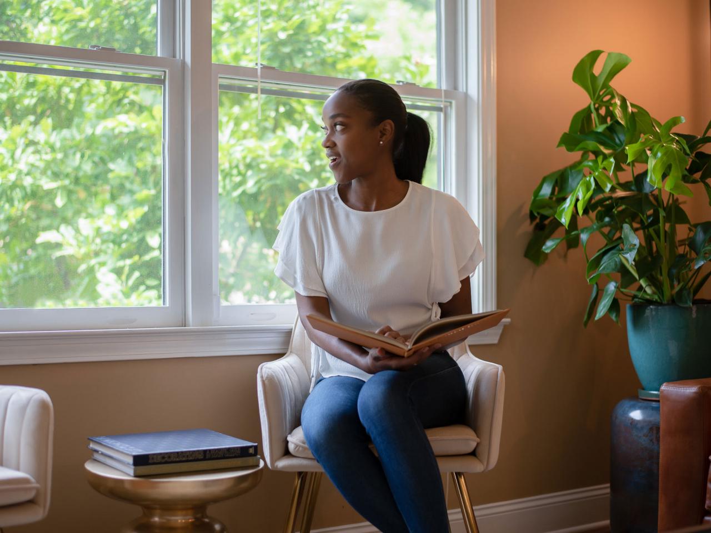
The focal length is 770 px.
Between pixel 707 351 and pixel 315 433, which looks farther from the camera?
pixel 707 351

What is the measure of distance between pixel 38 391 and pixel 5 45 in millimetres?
1030

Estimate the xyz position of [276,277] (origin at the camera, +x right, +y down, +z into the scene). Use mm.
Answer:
(-255, 37, 2494)

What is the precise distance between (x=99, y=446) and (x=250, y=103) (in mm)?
1224

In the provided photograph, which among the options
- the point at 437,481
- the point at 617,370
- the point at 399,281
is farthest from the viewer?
the point at 617,370

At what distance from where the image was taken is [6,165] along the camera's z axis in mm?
2156

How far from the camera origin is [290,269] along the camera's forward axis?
206cm

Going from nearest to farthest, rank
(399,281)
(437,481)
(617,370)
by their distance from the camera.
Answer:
(437,481) < (399,281) < (617,370)

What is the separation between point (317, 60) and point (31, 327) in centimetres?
123

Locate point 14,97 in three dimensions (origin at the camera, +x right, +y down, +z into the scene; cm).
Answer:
(-95, -47, 216)

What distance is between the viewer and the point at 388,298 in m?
2.01

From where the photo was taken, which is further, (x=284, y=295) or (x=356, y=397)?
(x=284, y=295)

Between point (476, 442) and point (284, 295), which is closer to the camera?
point (476, 442)

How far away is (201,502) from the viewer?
153 centimetres

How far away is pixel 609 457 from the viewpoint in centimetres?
302

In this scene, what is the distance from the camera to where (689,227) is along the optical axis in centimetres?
283

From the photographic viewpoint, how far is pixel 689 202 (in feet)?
10.4

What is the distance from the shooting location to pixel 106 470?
1584mm

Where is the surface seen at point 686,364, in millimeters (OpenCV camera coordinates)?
(1029, 304, 2402)

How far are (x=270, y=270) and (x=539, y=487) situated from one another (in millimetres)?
1286

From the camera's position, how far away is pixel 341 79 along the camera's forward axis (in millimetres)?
2576

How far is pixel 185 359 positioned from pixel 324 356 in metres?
0.46

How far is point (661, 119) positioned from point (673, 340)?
44.5 inches
